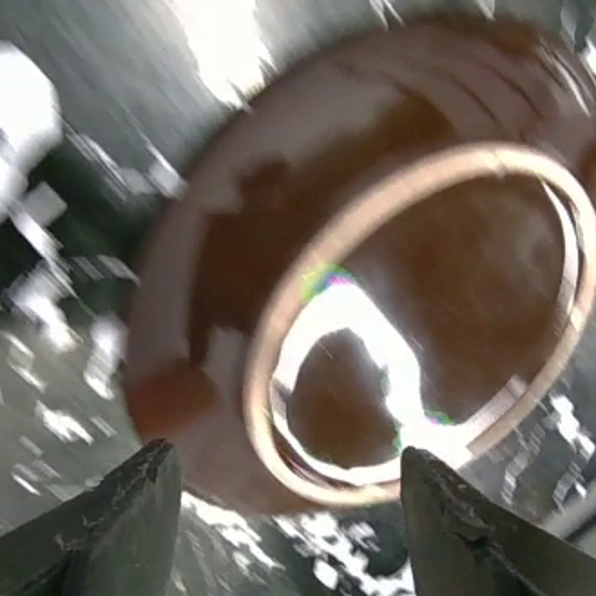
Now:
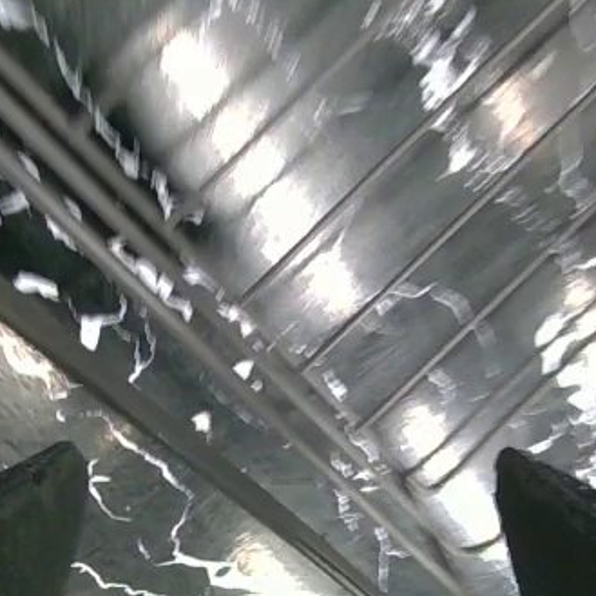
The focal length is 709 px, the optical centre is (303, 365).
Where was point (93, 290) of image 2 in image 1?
out of view
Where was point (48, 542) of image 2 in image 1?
on the gripper
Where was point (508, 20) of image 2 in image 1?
out of view
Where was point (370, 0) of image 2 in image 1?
out of view
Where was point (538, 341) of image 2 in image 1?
out of view
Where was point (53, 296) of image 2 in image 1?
out of view
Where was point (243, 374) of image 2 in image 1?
out of view
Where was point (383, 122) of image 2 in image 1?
out of view
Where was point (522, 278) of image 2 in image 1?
out of view
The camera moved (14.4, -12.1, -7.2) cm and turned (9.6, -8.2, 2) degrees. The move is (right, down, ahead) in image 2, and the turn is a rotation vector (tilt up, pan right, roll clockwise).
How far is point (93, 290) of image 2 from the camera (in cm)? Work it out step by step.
Match in image 1: out of view, so can't triangulate
Depth by eye: about 19.9 cm
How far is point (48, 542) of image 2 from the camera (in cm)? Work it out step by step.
Match in image 1: it moves with the camera, so can't triangulate
Depth by eye: about 12.1 cm
